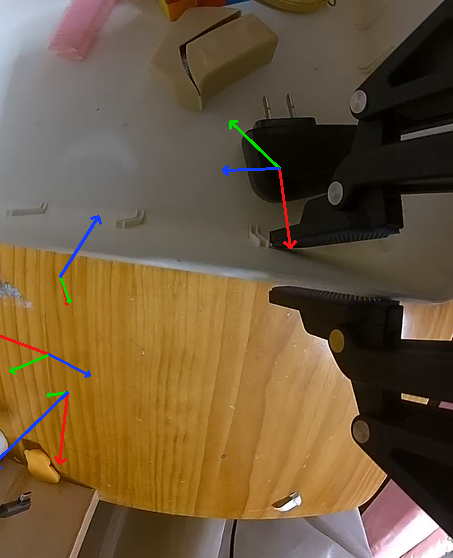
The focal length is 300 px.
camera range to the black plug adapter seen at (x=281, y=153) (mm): 117
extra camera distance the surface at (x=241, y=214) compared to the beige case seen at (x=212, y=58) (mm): 38
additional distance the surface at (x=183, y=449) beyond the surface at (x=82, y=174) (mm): 41
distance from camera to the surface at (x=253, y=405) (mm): 174
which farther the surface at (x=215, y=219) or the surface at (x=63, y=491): surface at (x=63, y=491)
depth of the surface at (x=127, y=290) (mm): 156
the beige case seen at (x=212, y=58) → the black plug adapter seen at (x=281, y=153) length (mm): 56
